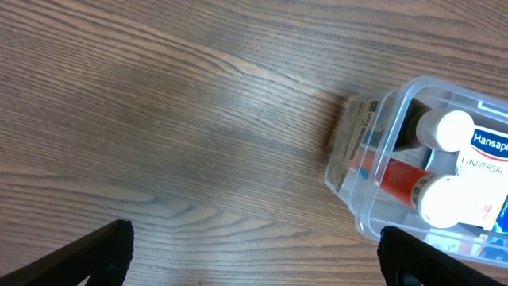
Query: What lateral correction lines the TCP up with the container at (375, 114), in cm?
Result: Right: 10.1 cm.
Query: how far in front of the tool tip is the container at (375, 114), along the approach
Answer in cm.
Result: 13.3 cm.
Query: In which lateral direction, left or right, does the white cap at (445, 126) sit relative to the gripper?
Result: Right.
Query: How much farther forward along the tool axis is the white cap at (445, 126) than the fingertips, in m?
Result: 0.092 m.
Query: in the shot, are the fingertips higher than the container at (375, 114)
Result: No.
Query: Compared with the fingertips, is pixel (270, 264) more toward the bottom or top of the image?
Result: Bottom.
